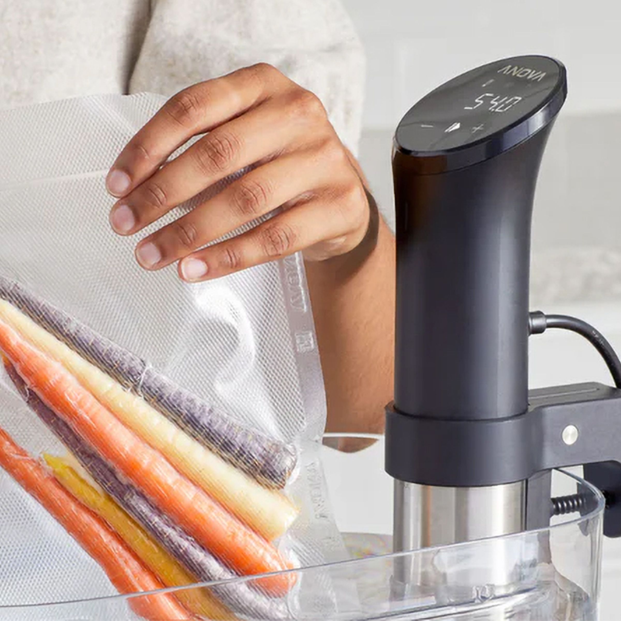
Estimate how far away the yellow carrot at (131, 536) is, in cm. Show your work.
Opposite edges: (46, 453), (221, 620)
Actual size ≈ 10.7 cm
Size in pixels = √((221 − 46)² + (620 − 453)²) = 242 px
Focal length ≈ 2160 px
Depth = focal length × actual size ÷ size in pixels = 2160 × 10.7 ÷ 242 = 95.5 cm
